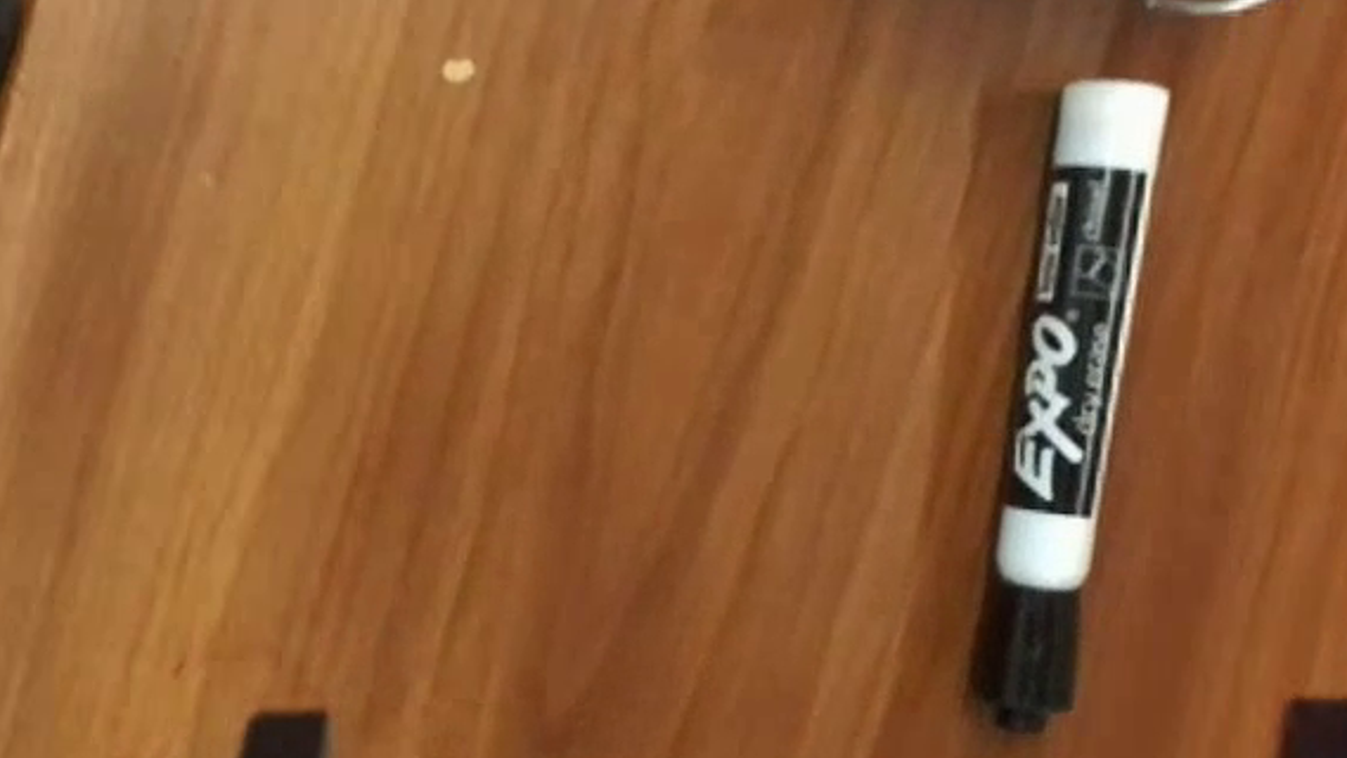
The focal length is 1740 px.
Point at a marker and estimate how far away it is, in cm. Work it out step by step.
Position in the image: (1071, 349)
Endpoints: (1013, 731), (1116, 80)
Apparent size = √((1116 - 1013)² + (731 - 80)²) = 659 px
Physical size ≈ 12.0 cm
Depth = focal length · physical size / apparent size = 1740 · 12.0 / 659 = 31.7 cm
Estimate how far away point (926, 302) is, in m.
0.321
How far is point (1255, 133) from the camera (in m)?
0.326
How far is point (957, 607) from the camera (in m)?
0.331
